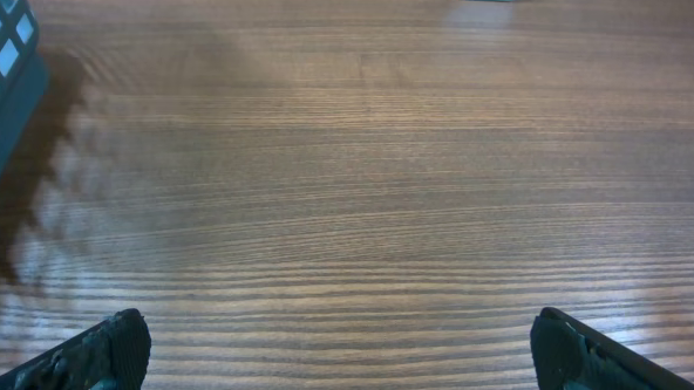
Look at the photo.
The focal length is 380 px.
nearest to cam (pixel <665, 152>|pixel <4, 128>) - Pixel <4, 128>.
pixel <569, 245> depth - 27.4 centimetres.
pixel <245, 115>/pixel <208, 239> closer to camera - Pixel <208, 239>.
